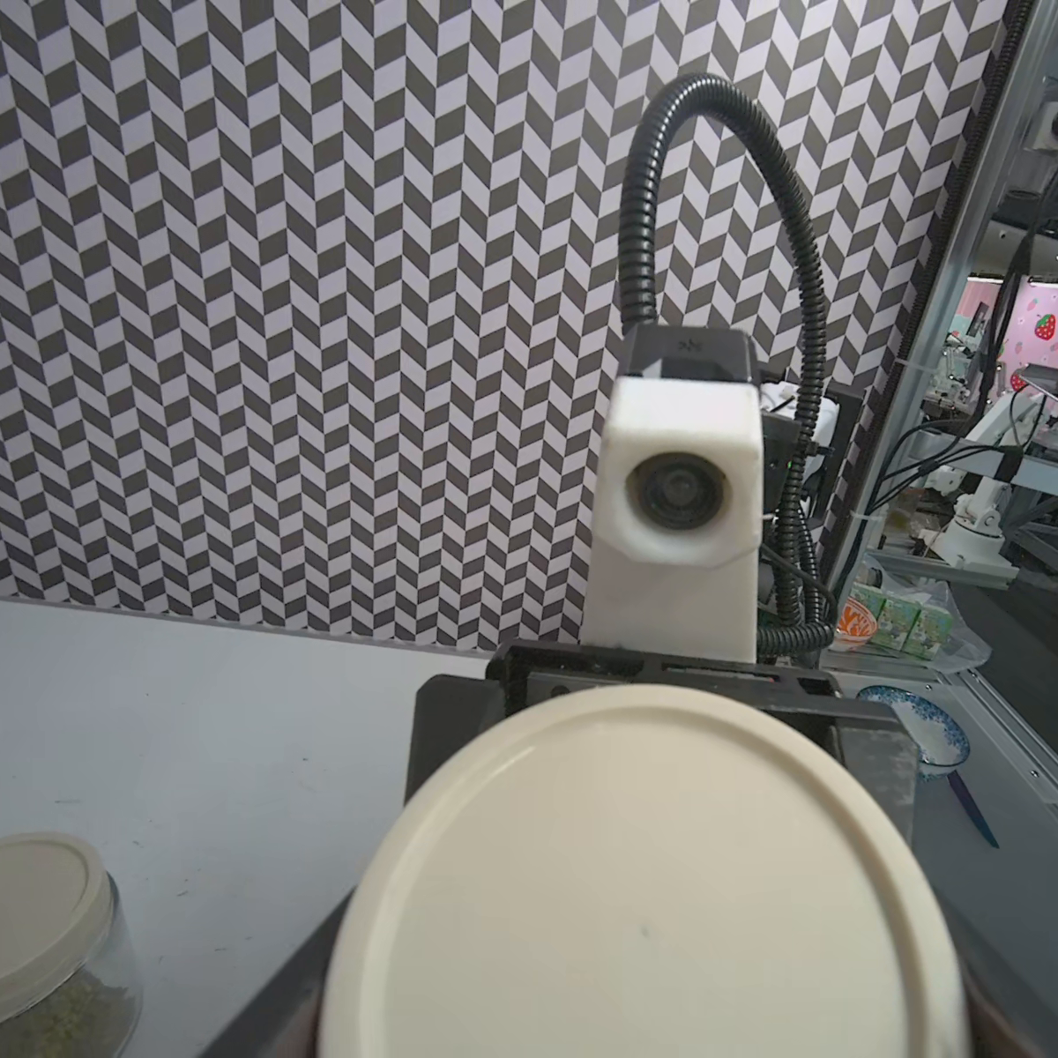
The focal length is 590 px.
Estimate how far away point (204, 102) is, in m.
0.487
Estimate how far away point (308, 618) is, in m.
0.695
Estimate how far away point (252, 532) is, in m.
0.647
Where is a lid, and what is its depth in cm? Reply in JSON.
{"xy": [639, 883], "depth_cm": 7.3}
